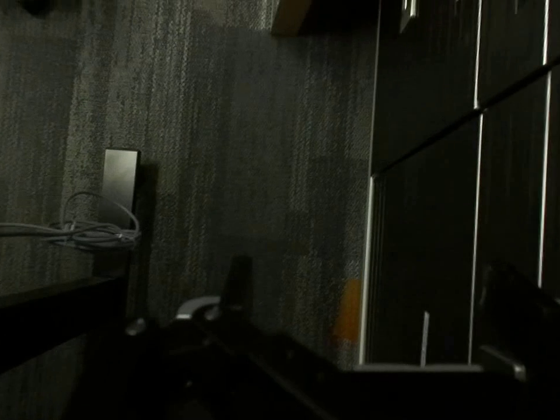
distance from camera to the spot at pixel <371, 175> (millimeters):
783
distance from camera to the spot at pixel <441, 240> (millimeters):
421
distance from camera to the spot at pixel <90, 128> (millimeters):
977
distance from camera to the spot at pixel <492, 170> (millimeters):
327
distance from camera to the spot at pixel <412, 251> (millimeters):
511
distance from camera to the spot at pixel <437, 211> (millimeters):
437
depth reading for the spot at pixel <163, 226> (millimeters):
962
